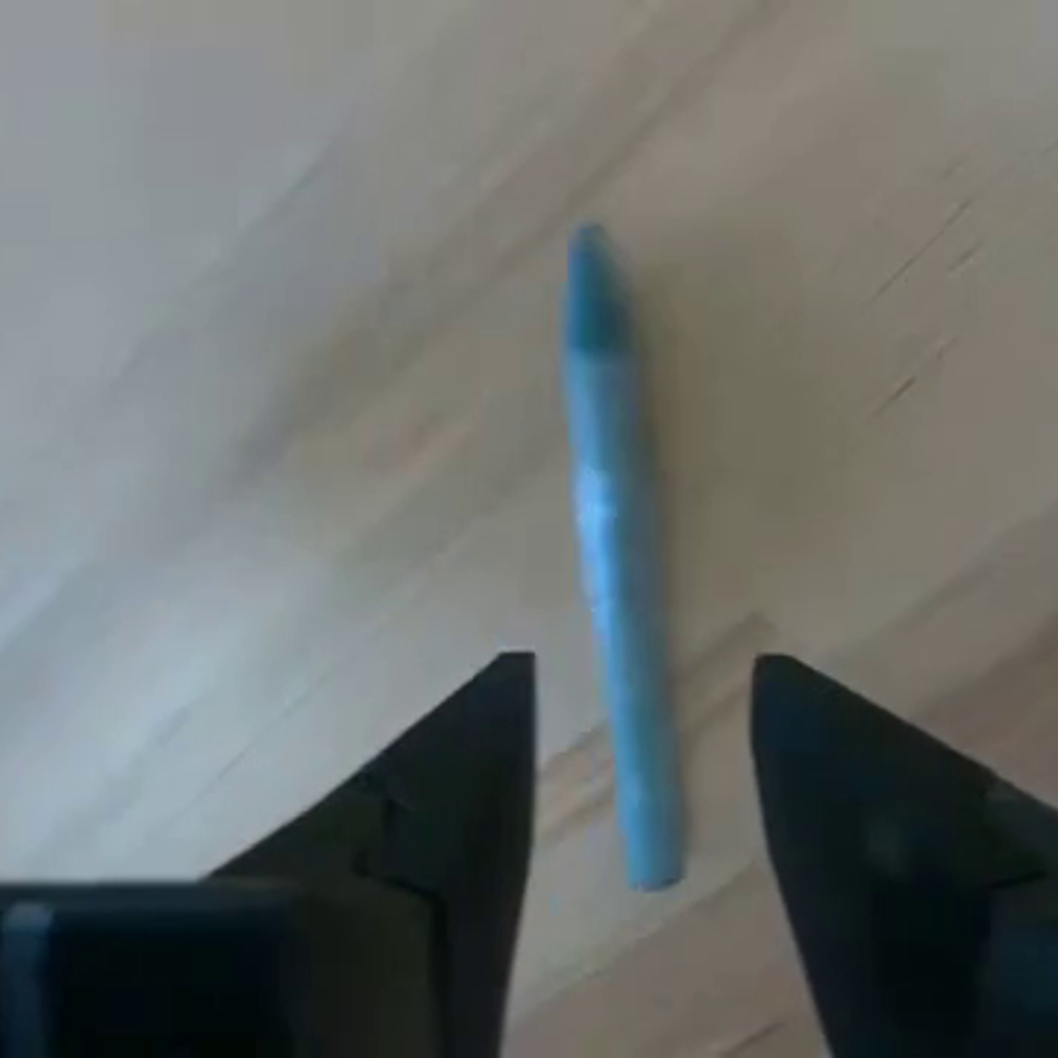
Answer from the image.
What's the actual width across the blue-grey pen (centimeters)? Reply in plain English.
The span of the blue-grey pen from edge to edge is 1.1 cm.

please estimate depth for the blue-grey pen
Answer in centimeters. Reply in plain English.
Relative to the camera, the blue-grey pen sits at a depth of 12.6 cm.

